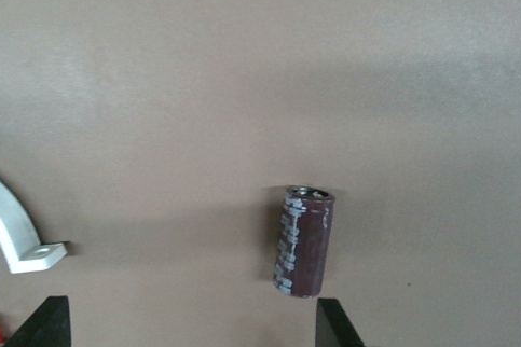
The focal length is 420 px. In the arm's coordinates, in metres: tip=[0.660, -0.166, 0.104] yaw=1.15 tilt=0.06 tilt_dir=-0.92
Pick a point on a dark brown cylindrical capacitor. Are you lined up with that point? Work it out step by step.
Dark brown cylindrical capacitor: pixel (307, 206)
Spot straight below the gripper: (208, 234)
Offset right in the image ≈ 0.059 m
Offset up in the image ≈ 0.025 m
Image right, in the arm's axes = (cos(yaw), sin(yaw)) = (cos(1.15), sin(1.15)) = (0.408, 0.913)
Image up, in the arm's axes = (-sin(yaw), cos(yaw)) = (-0.913, 0.408)
Move = offset right × image right + offset up × image up = 0.059 × (0.408, 0.913) + 0.025 × (-0.913, 0.408) = (0.001, 0.064) m
Goal = tip + move = (0.660, -0.166) + (0.001, 0.064) = (0.661, -0.102) m
Distance to move = √(0.001² + 0.064²) = 0.064 m
Lined up (within 0.02 m)? 0.064 ≥ 0.02, so no
